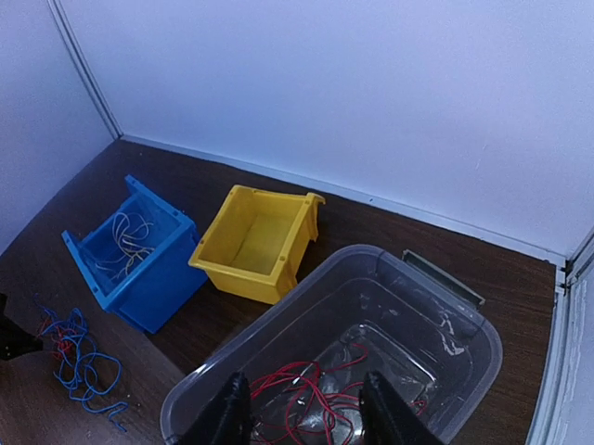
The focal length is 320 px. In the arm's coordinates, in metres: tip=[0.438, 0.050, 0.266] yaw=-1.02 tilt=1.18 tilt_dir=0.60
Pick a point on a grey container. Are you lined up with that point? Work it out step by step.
Grey container: pixel (419, 324)
Going straight down, the gripper lands at: (339, 439)
Gap right in the image ≈ 0.086 m
Gap up in the image ≈ 0.093 m
Image right, in the arm's axes = (cos(yaw), sin(yaw)) = (cos(-1.02), sin(-1.02)) = (0.523, -0.852)
Image up, in the arm's axes = (-sin(yaw), cos(yaw)) = (0.852, 0.523)
Move = gap right × image right + gap up × image up = 0.086 × (0.523, -0.852) + 0.093 × (0.852, 0.523) = (0.124, -0.025) m
Goal = tip + move = (0.438, 0.050) + (0.124, -0.025) = (0.562, 0.025) m
Length of the move = √(0.124² + (-0.025)²) = 0.126 m
Lined up (within 0.02 m)? 0.126 ≥ 0.02, so no
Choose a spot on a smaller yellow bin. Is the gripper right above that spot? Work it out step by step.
Smaller yellow bin: pixel (251, 250)
Going straight down, the gripper lands at: (339, 439)
Gap right in the image ≈ -0.110 m
Gap up in the image ≈ 0.264 m
Image right, in the arm's axes = (cos(yaw), sin(yaw)) = (cos(-1.02), sin(-1.02)) = (0.523, -0.852)
Image up, in the arm's axes = (-sin(yaw), cos(yaw)) = (0.852, 0.523)
Move = gap right × image right + gap up × image up = -0.110 × (0.523, -0.852) + 0.264 × (0.852, 0.523) = (0.167, 0.232) m
Goal = tip + move = (0.438, 0.050) + (0.167, 0.232) = (0.605, 0.282) m
Length of the move = √(0.167² + 0.232²) = 0.286 m
Lined up (within 0.02 m)? 0.286 ≥ 0.02, so no
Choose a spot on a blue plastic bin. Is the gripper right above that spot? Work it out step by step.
Blue plastic bin: pixel (147, 294)
Going straight down, the gripper lands at: (339, 439)
Gap right in the image ≈ -0.220 m
Gap up in the image ≈ 0.155 m
Image right, in the arm's axes = (cos(yaw), sin(yaw)) = (cos(-1.02), sin(-1.02)) = (0.523, -0.852)
Image up, in the arm's axes = (-sin(yaw), cos(yaw)) = (0.852, 0.523)
Move = gap right × image right + gap up × image up = -0.220 × (0.523, -0.852) + 0.155 × (0.852, 0.523) = (0.017, 0.269) m
Goal = tip + move = (0.438, 0.050) + (0.017, 0.269) = (0.455, 0.319) m
Length of the move = √(0.017² + 0.269²) = 0.270 m
Lined up (within 0.02 m)? 0.270 ≥ 0.02, so no
